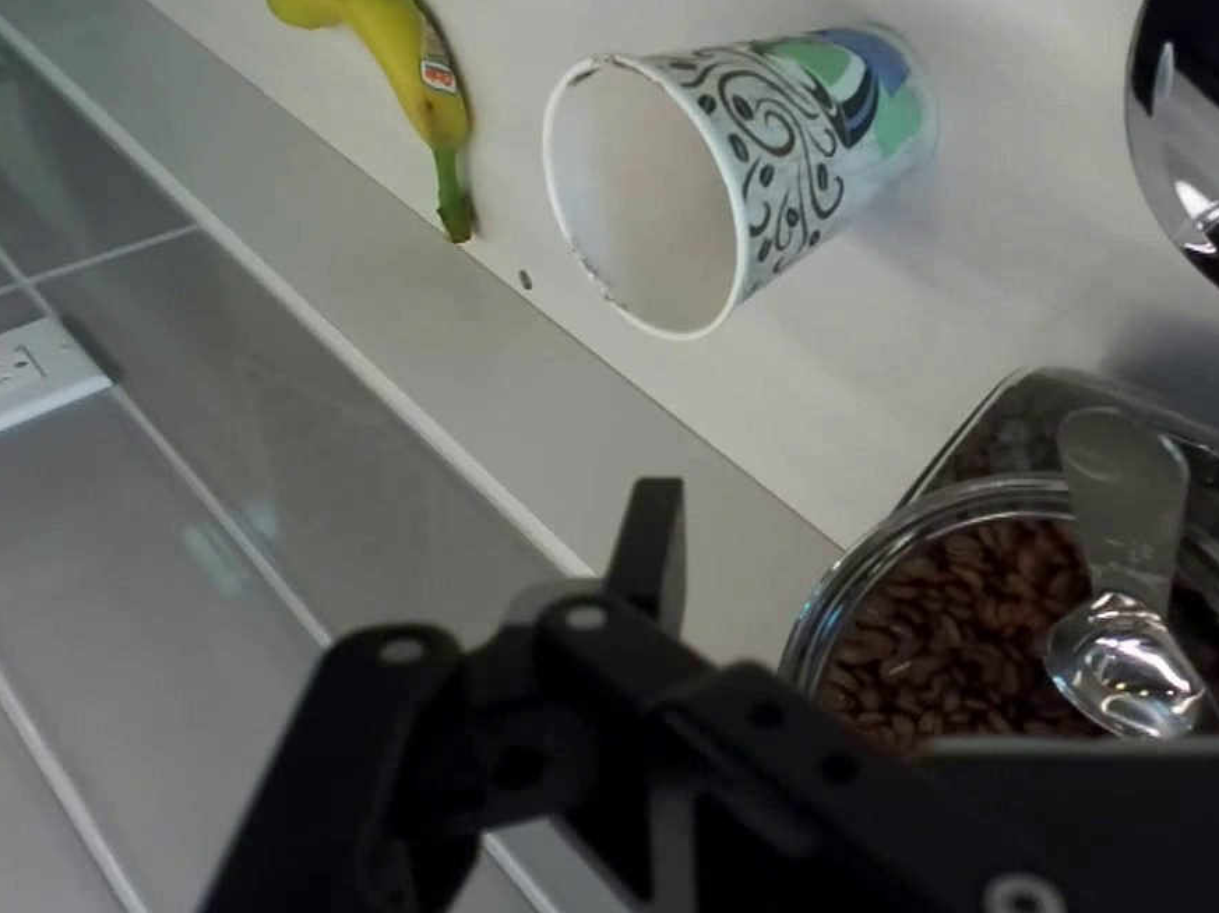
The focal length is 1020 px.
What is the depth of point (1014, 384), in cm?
29.4
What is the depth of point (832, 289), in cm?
43.5
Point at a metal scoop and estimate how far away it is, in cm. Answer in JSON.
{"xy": [1124, 673], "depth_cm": 24.0}
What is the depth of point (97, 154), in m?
0.706
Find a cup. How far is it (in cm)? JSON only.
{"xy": [728, 150], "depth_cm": 28.0}
